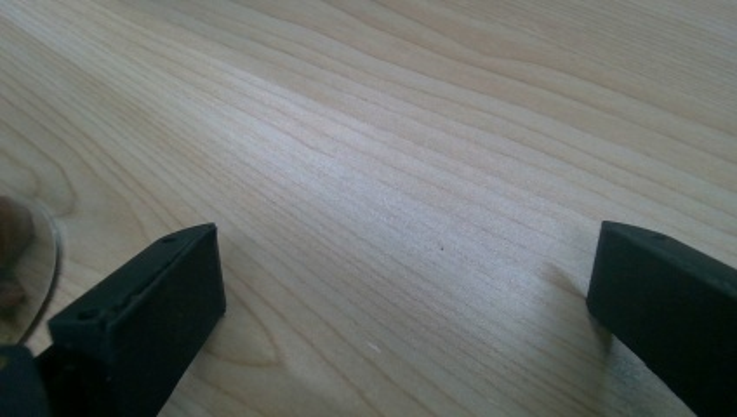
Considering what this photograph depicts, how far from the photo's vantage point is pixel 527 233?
0.104 meters

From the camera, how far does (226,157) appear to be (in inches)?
4.60

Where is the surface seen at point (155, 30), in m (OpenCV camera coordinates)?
(-0.082, -0.068, 0.144)

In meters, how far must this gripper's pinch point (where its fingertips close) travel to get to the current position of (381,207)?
0.009

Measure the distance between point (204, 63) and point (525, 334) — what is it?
0.135m

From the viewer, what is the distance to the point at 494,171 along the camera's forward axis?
114mm

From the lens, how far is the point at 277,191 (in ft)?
0.364

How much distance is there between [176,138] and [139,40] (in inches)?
2.05

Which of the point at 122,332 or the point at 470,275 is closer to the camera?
the point at 122,332

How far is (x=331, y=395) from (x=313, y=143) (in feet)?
0.235

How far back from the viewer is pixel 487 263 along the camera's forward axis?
0.101m

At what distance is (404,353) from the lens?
0.297ft

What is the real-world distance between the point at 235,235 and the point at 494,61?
106 mm

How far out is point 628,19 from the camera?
144 millimetres

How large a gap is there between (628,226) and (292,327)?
7.9cm

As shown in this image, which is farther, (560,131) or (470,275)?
(560,131)

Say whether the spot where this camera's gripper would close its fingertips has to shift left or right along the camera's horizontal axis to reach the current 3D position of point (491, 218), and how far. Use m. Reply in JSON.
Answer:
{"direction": "right", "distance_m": 0.026}

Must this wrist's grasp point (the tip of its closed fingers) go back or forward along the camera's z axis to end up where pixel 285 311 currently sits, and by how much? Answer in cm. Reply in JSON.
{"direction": "back", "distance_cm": 1.7}

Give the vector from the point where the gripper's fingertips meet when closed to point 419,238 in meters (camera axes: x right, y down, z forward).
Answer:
(0.005, 0.002, -0.009)

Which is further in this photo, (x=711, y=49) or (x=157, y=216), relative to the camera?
(x=711, y=49)

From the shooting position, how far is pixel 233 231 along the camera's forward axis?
10.5cm

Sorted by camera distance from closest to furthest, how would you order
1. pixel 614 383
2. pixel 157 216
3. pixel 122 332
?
1. pixel 122 332
2. pixel 614 383
3. pixel 157 216

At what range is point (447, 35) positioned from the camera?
14.1cm

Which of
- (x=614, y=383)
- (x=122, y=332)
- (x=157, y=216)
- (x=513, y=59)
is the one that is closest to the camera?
(x=122, y=332)

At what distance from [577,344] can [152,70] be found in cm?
15.9

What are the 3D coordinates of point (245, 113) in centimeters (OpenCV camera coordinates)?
(-4.0, -3.1, 12.5)

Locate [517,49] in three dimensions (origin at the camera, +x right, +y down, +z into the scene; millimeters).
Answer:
(54, -58, 137)
